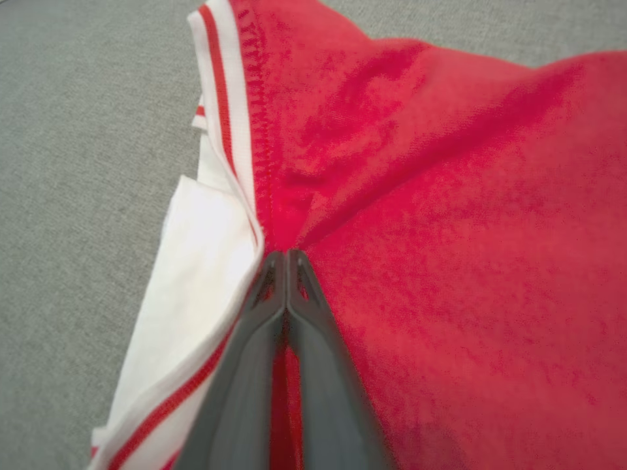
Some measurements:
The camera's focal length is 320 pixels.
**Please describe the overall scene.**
A red fabric item with white, red-striped edging lies on a grey surface. The dark jaws of a gripper extend from the bottom of the view, with their tips meeting at the fabric near the striped edging.

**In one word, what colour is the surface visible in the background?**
Grey

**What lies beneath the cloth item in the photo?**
A plain grey surface

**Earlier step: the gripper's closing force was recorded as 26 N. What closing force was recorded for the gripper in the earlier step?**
The recorded closing force was 26 N.

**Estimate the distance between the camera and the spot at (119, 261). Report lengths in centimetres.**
Roughly 12.3 cm from the viewpoint.

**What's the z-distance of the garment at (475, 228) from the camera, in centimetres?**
I'd say 10.4 cm.

